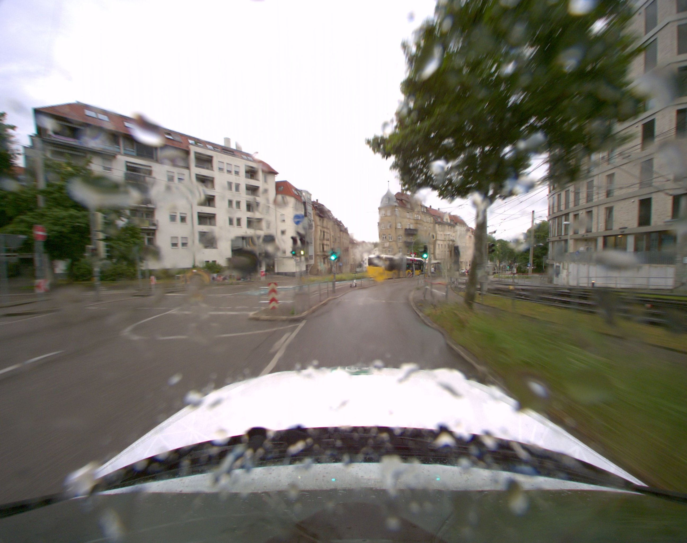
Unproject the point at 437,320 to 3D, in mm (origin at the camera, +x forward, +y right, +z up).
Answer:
(6697, 2332, -1297)

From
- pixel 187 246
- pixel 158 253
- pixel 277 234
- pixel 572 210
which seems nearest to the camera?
pixel 572 210

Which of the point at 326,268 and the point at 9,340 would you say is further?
the point at 326,268

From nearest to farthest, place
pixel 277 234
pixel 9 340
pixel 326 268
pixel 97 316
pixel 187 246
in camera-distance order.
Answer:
pixel 9 340
pixel 97 316
pixel 187 246
pixel 277 234
pixel 326 268

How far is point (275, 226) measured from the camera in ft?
158

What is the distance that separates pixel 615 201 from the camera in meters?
22.3

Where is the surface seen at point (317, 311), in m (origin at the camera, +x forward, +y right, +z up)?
(9.10, -1.07, -1.46)

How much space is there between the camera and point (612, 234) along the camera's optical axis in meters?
22.7

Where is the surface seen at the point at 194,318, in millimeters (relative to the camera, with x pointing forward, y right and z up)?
(7912, -4728, -1466)

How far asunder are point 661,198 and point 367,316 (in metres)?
25.3

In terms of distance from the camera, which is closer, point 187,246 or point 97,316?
point 97,316

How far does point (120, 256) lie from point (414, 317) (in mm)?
26496

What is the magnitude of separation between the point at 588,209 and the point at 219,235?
151ft

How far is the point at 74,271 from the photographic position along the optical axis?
21977 mm

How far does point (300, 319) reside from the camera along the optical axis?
307 inches

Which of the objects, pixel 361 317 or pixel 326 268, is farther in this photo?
pixel 326 268

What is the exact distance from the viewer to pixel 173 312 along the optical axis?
30.0 ft

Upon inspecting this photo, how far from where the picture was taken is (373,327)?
21.2 ft

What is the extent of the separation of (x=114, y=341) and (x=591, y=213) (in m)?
36.0

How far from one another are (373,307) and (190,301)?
360 inches

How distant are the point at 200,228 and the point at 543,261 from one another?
67.8 meters

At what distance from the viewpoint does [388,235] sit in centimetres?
6750

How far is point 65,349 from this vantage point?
480cm
